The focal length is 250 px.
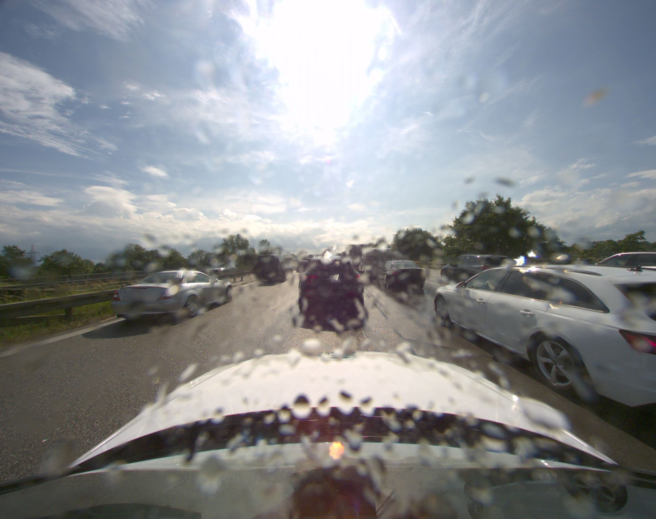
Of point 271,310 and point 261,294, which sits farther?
point 261,294

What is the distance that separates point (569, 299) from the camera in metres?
2.78

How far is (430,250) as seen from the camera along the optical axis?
163 ft

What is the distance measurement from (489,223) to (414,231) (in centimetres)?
2875

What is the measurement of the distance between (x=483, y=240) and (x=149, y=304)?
34467 mm

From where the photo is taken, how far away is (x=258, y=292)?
1178 centimetres

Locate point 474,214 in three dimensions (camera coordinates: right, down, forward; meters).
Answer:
(17.46, -5.28, 30.22)

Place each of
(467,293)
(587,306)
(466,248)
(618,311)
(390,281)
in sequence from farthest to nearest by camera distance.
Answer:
(466,248)
(390,281)
(467,293)
(587,306)
(618,311)

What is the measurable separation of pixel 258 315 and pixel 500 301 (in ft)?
18.6

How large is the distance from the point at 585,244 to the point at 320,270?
31688 millimetres

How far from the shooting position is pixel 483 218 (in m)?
29.3

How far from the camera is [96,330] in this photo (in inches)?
223

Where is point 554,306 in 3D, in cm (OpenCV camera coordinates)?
(262, 56, 290)

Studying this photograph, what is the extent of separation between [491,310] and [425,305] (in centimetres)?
393

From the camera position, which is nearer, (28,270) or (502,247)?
(502,247)

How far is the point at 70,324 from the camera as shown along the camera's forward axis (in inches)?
235

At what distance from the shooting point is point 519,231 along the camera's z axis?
89.0ft

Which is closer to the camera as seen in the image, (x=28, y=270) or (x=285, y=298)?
(x=285, y=298)

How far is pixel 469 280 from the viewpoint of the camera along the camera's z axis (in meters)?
4.69

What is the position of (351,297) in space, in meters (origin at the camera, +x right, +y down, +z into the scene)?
(0.50, 1.01, 6.39)

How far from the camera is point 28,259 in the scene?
5059 cm

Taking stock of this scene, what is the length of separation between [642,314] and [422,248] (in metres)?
50.9

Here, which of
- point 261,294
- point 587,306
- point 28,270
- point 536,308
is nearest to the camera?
point 587,306
